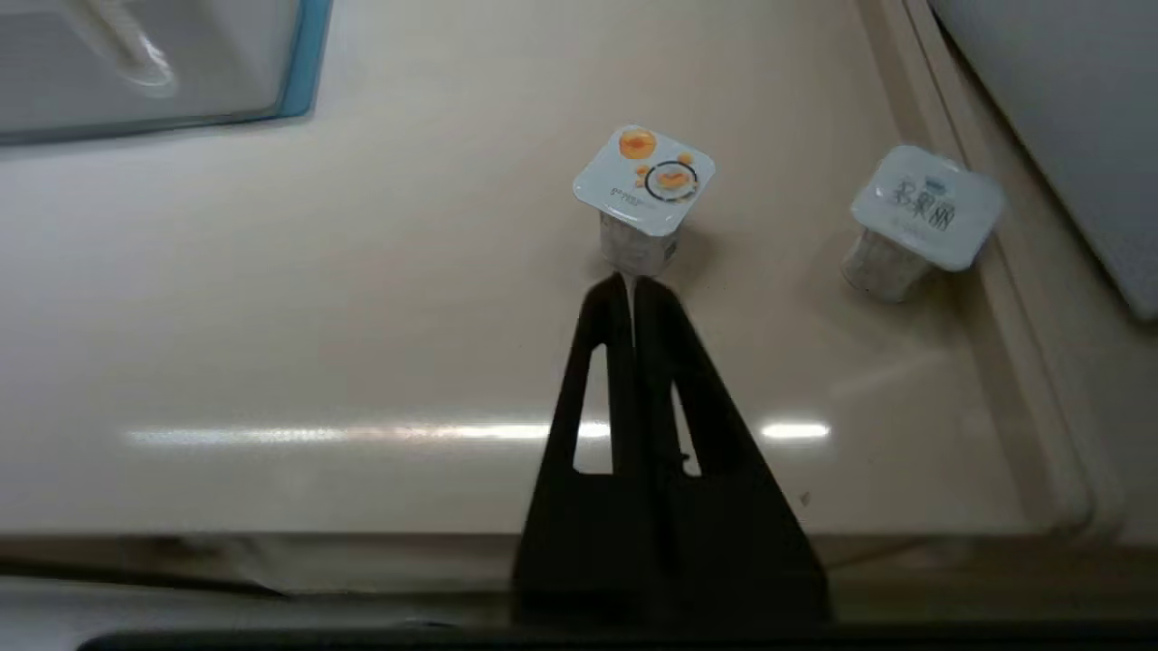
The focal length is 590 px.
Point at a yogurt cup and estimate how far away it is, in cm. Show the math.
Location: (645, 177)
Edges: (605, 256), (664, 136)
Size in the image = sqrt((664 - 605)^2 + (256 - 136)^2) = 134 px
True size ≈ 7.6 cm
Distance from the camera = focal length * true size / size in the image = 590 * 7.6 / 134 = 33.5 cm
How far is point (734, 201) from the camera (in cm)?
38.2
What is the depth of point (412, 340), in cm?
34.7
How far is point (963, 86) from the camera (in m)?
0.413
